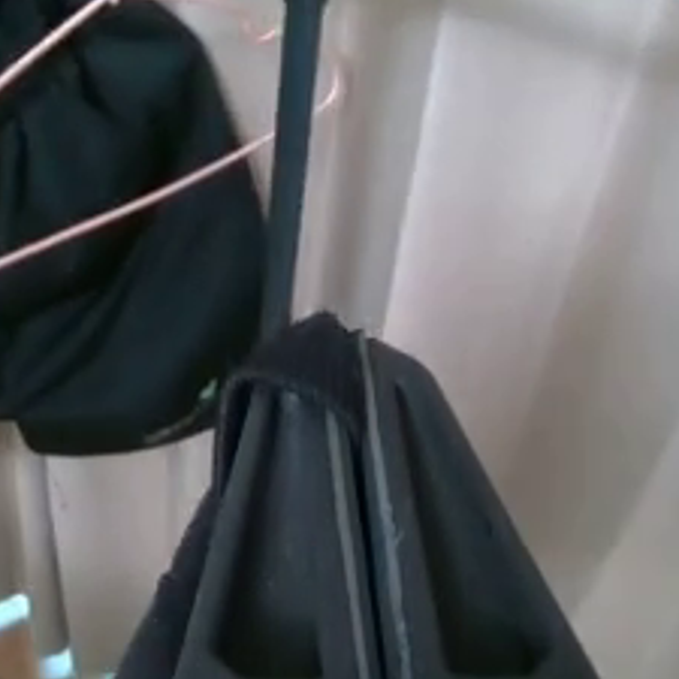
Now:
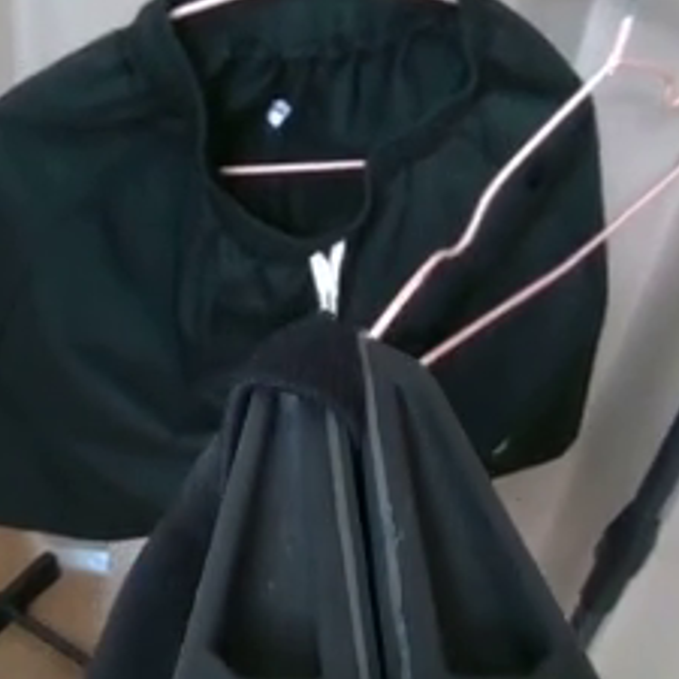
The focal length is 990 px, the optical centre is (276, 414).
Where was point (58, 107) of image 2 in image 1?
out of view
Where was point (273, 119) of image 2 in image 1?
out of view
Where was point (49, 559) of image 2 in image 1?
out of view
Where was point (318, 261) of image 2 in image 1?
out of view
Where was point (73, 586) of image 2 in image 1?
out of view
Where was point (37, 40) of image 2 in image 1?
out of view
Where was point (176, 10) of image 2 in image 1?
out of view
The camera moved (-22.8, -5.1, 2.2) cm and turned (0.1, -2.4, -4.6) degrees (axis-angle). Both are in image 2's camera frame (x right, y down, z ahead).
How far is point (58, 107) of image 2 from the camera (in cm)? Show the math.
Match in image 1: out of view, so can't triangulate
Depth by eye ~ 60.5 cm
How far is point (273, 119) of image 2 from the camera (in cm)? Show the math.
Match in image 1: out of view, so can't triangulate
Depth by eye ~ 69.9 cm
